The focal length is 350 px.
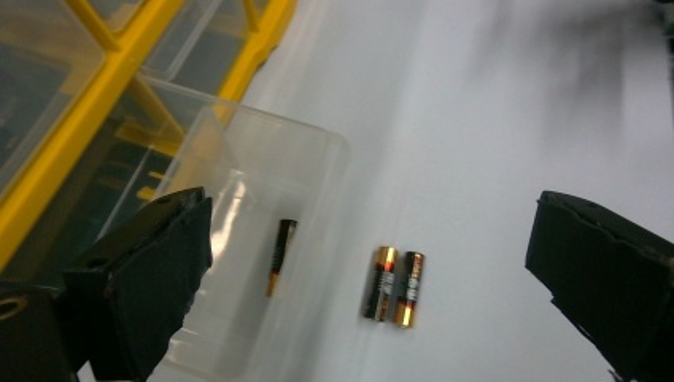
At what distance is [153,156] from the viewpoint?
247mm

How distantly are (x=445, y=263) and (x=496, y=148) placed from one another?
0.11 meters

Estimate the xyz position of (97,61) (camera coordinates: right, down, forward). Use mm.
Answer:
(-109, -59, 156)

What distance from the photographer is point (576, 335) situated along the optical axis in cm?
22.9

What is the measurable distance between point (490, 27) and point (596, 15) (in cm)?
11.1

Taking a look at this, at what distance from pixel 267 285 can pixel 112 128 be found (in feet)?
0.53

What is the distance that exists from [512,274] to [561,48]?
8.98 inches

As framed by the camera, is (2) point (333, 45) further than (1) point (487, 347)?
Yes

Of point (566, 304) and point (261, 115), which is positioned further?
point (261, 115)

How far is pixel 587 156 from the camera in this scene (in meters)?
0.28

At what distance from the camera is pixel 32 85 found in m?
0.13

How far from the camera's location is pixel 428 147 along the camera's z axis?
0.28 metres

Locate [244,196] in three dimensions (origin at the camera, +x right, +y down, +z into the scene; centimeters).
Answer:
(-7.1, 0.4, 26.3)

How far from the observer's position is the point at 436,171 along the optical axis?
273mm

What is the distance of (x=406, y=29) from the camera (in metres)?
0.33

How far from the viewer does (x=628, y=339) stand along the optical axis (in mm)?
66

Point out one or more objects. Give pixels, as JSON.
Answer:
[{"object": "clear plastic drawer", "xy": [334, 147]}]

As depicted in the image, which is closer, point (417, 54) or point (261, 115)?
point (261, 115)
